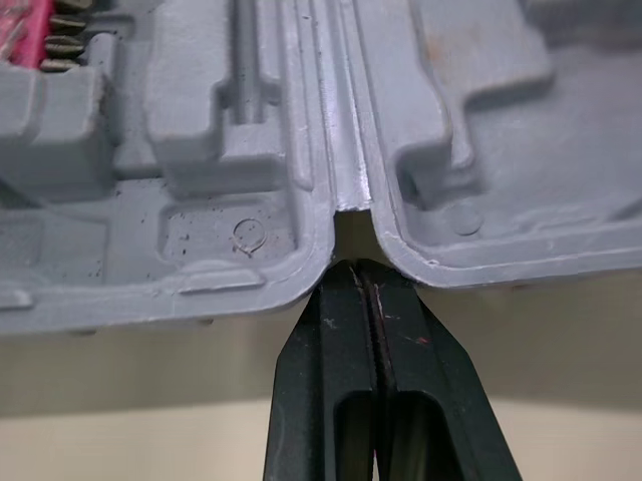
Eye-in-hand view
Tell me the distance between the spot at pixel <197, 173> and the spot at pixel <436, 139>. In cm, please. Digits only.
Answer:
5.8
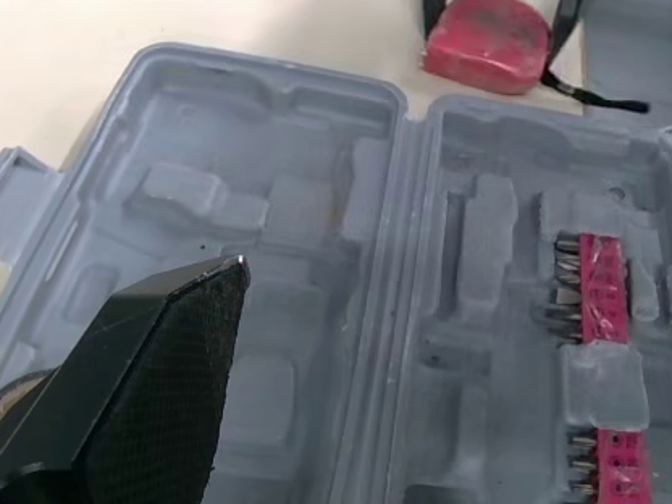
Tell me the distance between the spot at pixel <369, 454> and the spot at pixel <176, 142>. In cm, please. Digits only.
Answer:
15.2
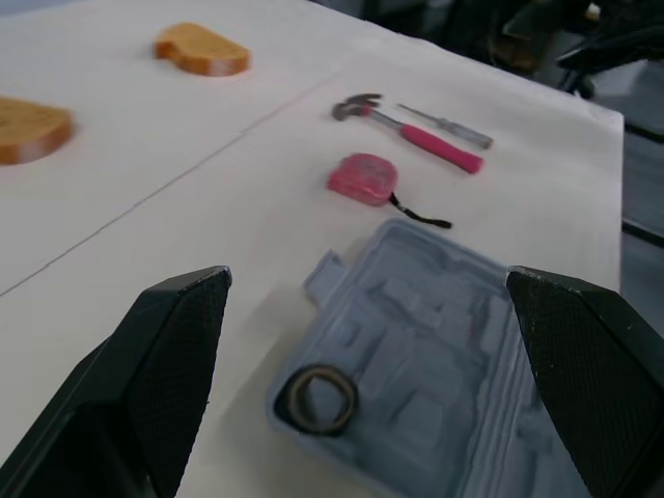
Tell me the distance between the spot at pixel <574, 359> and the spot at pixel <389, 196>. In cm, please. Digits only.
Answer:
31.5
